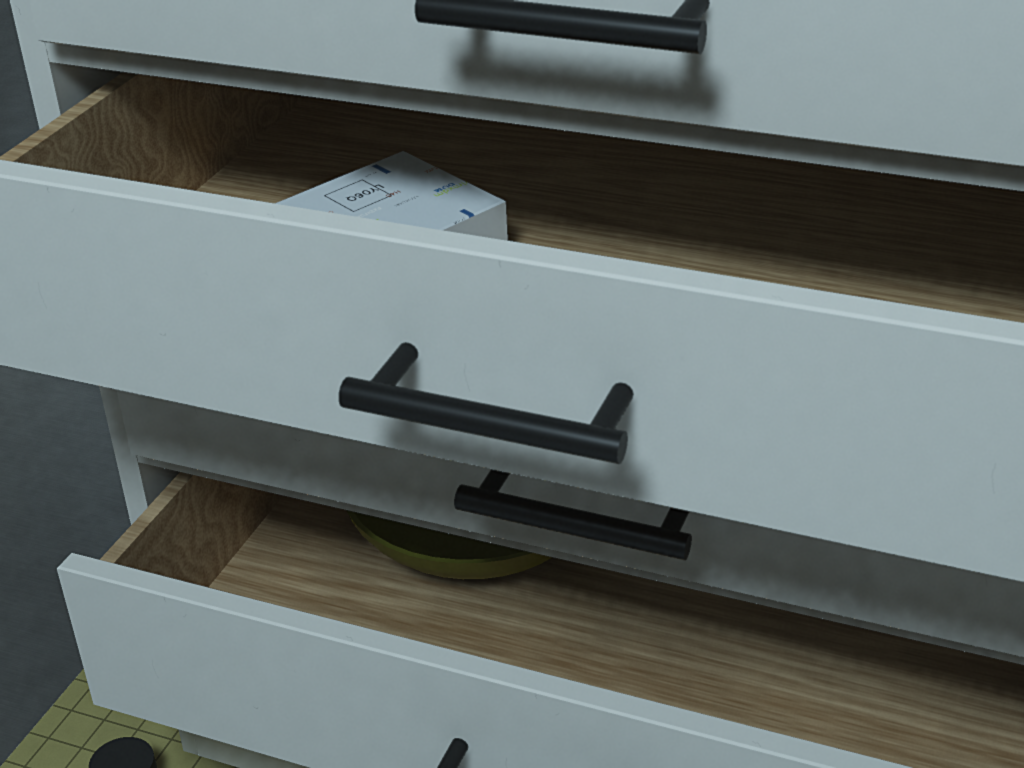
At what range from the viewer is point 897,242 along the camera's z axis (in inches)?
27.46

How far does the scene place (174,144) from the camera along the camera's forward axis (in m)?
0.744

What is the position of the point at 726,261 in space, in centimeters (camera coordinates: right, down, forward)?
(9.5, -5.4, 69.0)

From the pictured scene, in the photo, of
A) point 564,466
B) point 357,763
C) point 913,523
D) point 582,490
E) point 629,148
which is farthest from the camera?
point 629,148

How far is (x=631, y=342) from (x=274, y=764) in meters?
0.453

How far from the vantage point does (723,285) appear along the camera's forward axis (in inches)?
19.69

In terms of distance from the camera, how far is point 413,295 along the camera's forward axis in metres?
0.544

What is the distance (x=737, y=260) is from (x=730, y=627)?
216mm

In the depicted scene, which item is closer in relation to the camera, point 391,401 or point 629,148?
point 391,401

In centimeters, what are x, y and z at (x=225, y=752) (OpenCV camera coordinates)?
(-16.2, 20.8, 88.4)

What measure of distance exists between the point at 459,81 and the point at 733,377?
163 millimetres

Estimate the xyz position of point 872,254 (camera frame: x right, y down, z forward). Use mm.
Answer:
(159, -57, 690)

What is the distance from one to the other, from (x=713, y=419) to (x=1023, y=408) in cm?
10.0

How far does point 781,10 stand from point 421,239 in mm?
143

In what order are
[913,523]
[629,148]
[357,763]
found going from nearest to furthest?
[913,523] < [357,763] < [629,148]

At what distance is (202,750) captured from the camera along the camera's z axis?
0.892 metres

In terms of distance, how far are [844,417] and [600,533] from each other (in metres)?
0.158

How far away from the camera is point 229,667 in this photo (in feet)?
2.377

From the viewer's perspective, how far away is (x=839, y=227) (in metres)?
0.711

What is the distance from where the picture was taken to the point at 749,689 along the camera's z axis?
0.772 m

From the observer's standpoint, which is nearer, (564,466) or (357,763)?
(564,466)

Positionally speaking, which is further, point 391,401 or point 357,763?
point 357,763

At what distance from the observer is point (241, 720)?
2.440 feet
